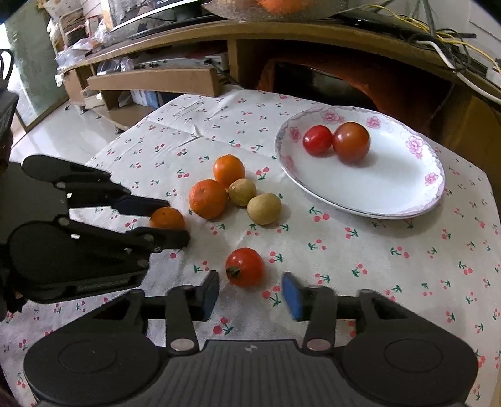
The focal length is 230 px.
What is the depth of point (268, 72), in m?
0.38
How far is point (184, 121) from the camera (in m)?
0.33
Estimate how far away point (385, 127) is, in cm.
24.5
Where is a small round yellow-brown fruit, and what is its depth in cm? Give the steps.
Position in the image: (263, 208)
Edges: (249, 215), (281, 202)
Size in pixels = sqrt((281 - 249)**2 + (215 - 202)**2) = 35 px
Real size ~ 2.9 cm
Distance from the camera = focal length * real size / size in pixels = 230 * 2.9 / 35 = 19.1 cm
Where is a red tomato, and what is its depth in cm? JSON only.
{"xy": [317, 140], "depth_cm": 23.1}
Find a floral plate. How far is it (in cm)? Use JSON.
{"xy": [399, 181], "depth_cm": 21.0}
